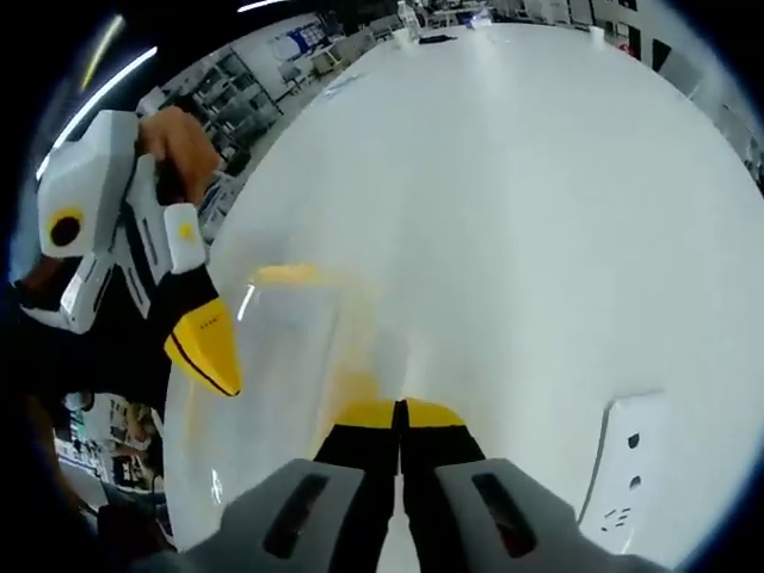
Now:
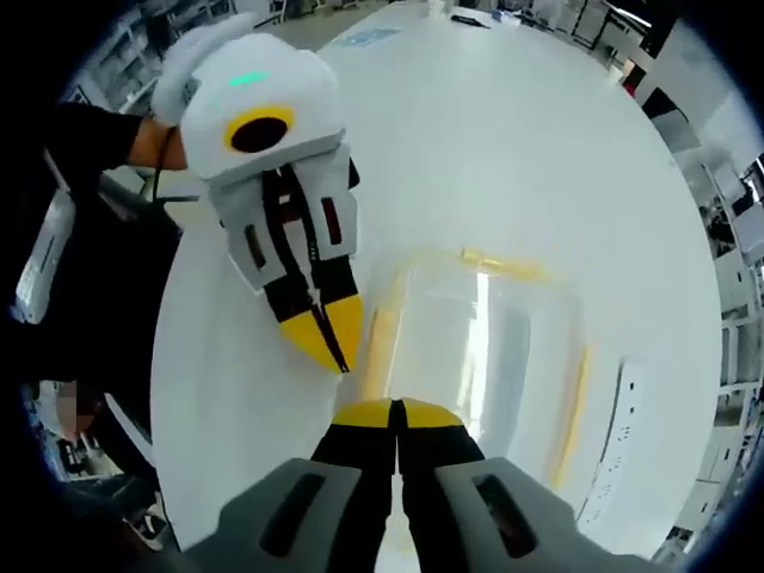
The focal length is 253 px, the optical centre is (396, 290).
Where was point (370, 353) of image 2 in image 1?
[259, 374]
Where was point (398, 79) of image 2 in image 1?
[339, 127]
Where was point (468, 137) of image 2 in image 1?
[378, 159]
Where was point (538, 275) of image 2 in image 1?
[423, 285]
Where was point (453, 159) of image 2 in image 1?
[354, 187]
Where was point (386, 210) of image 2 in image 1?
[289, 254]
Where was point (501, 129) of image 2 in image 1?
[420, 134]
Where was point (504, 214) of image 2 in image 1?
[390, 225]
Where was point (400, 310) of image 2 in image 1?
[280, 338]
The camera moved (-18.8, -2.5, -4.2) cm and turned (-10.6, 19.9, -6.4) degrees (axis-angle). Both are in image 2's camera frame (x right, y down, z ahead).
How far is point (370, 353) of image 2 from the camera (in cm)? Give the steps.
Match in image 1: (259, 374)
Lens distortion: too large to triangulate
Depth by eye ≈ 20.6 cm
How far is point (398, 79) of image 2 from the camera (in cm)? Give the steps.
Match in image 1: (339, 127)
Lens distortion: too large to triangulate
Depth by eye ≈ 31.8 cm
